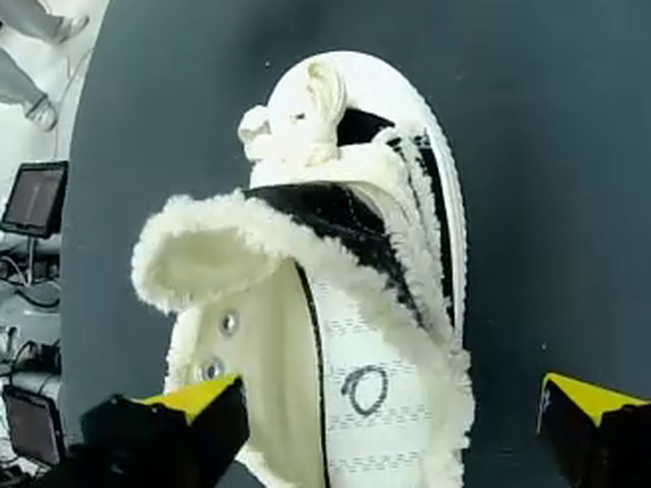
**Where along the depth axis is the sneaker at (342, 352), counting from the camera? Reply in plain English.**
In this image, the depth of the sneaker at (342, 352) is roughly 0.197m.

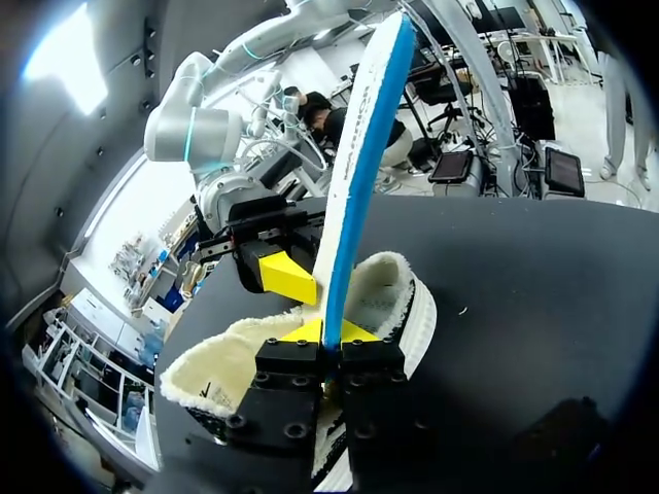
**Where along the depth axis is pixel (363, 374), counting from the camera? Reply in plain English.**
In this image, the depth of pixel (363, 374) is roughly 0.072m.

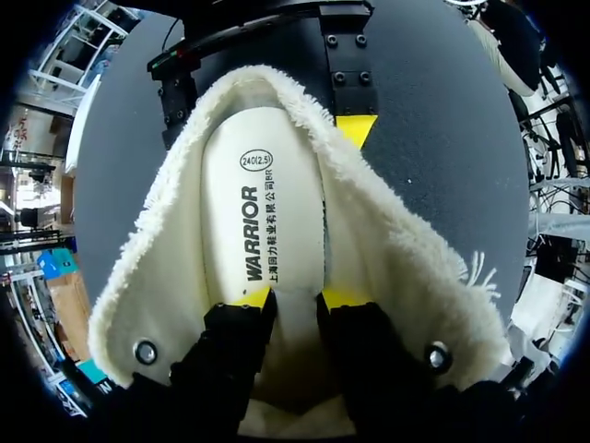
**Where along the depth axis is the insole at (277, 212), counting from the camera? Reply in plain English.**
In this image, the depth of the insole at (277, 212) is roughly 0.098m.

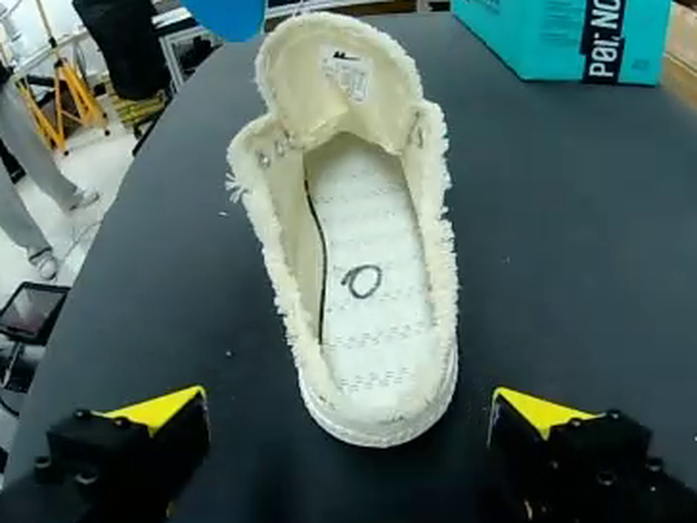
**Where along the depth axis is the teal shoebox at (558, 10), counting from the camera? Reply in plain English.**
In this image, the depth of the teal shoebox at (558, 10) is roughly 0.338m.

